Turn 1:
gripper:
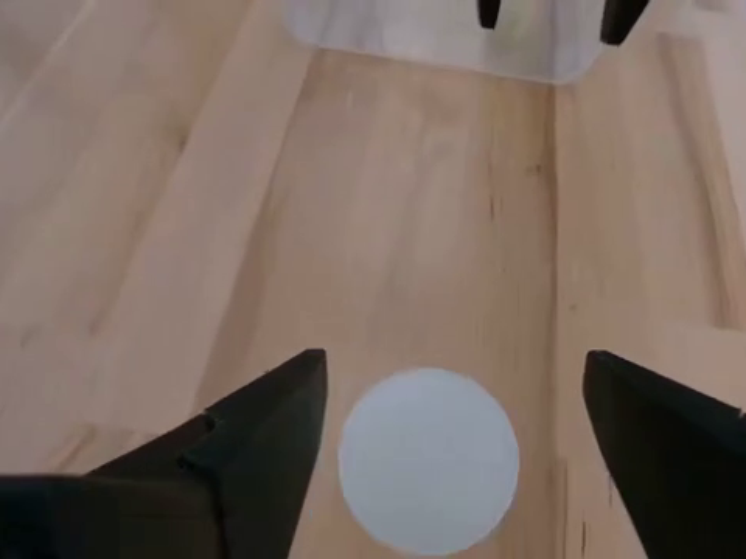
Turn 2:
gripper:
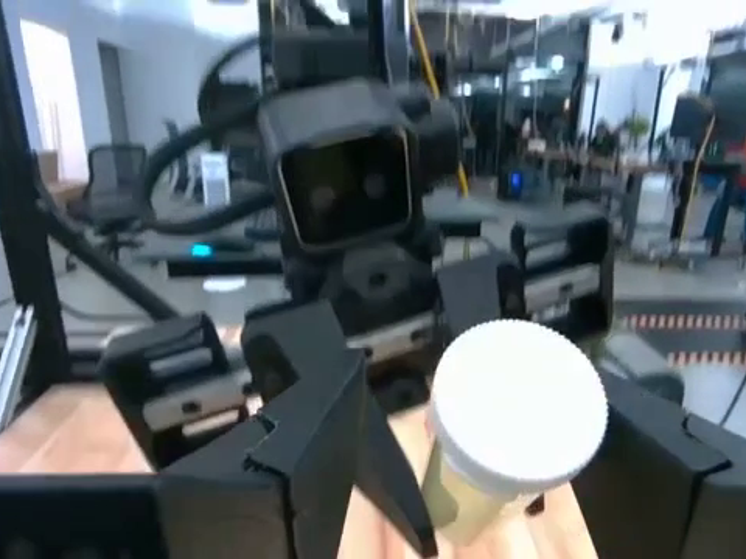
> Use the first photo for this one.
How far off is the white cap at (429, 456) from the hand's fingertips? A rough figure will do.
3cm.
